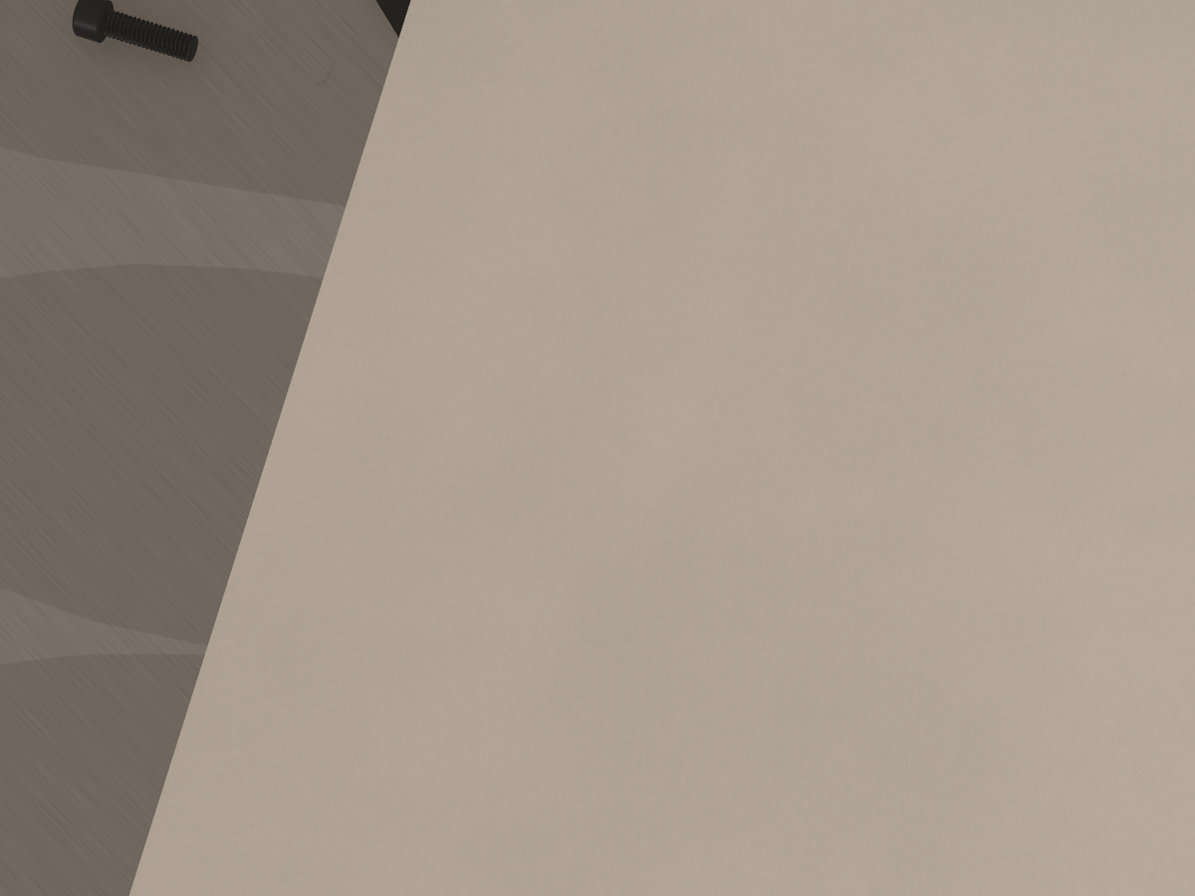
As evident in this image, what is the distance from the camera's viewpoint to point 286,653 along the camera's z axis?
249 mm

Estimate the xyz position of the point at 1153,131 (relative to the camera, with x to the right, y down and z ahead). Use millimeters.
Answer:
(71, -41, 253)

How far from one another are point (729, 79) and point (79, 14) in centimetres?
21.1

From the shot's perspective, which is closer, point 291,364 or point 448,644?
point 448,644

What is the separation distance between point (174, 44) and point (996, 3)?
21.9 cm

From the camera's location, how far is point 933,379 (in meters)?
0.251

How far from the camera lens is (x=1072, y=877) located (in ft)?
0.810

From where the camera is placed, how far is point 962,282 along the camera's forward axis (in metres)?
0.252

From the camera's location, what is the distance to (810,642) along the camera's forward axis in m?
0.249

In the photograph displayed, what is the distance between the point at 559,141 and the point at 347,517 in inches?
2.17

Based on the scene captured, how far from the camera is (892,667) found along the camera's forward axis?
0.249 meters

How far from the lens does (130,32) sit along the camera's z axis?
0.419 m

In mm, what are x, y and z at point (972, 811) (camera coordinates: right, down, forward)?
(47, 46, 247)

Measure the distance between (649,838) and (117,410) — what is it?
21.3 centimetres

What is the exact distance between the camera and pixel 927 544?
9.82 inches

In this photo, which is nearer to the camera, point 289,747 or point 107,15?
point 289,747

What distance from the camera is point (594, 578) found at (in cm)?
24.9

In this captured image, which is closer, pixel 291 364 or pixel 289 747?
pixel 289 747

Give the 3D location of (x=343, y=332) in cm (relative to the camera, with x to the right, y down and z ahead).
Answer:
(-3.2, -1.5, 25.1)

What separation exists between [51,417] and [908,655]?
234 millimetres

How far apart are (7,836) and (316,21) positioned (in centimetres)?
18.6
